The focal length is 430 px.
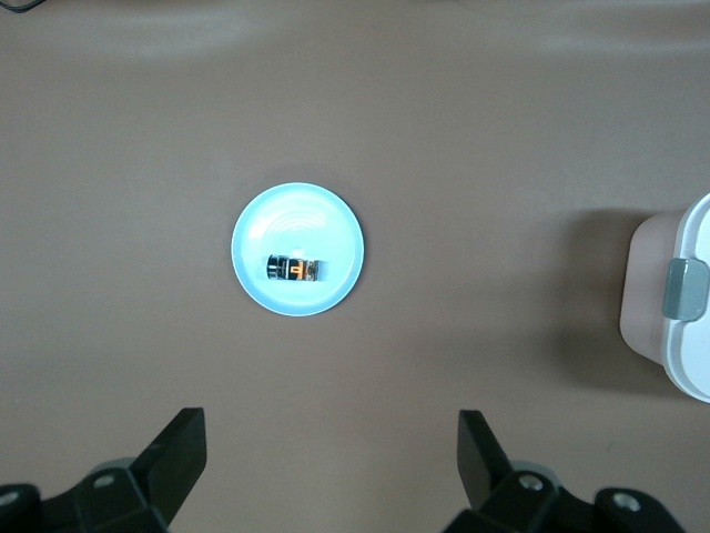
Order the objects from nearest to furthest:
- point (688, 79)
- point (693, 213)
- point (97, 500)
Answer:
point (97, 500) < point (693, 213) < point (688, 79)

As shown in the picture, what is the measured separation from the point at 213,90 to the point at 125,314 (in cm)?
35.0

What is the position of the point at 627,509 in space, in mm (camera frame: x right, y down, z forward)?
(59, 52, 93)

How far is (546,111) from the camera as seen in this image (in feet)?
1.949

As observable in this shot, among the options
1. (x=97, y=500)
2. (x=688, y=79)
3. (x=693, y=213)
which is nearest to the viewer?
(x=97, y=500)

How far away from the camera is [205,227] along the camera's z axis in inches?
24.40

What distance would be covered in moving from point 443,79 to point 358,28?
138mm

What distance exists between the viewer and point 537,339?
0.612 metres

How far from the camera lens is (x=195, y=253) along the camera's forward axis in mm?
622

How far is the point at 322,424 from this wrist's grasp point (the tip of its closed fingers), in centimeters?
49.5

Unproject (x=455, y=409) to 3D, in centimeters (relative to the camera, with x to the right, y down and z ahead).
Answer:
(14.0, 20.0, 62.2)

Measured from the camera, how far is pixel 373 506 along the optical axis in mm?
635

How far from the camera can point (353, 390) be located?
0.626 m

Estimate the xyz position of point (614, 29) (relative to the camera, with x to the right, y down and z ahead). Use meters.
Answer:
(0.350, -0.332, 0.585)

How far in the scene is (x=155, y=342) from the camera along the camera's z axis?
2.073 feet

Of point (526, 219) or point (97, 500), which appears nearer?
point (97, 500)

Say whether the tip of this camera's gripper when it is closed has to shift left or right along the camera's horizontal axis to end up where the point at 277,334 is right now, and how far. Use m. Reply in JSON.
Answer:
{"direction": "left", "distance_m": 0.107}

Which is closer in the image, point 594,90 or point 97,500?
point 97,500

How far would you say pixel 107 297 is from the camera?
63.1cm

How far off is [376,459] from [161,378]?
0.340 metres

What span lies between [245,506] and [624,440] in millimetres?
565

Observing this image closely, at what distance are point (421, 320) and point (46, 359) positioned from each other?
56.2cm

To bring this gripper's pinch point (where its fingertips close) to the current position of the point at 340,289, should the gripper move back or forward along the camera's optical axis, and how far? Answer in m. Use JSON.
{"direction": "forward", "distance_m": 0.442}

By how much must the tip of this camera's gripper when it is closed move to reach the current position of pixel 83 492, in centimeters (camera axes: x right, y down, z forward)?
(-5.5, -1.0, -6.3)

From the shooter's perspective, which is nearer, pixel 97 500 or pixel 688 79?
pixel 97 500

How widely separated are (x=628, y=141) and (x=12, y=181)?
0.885 m

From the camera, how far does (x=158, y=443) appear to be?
0.407ft
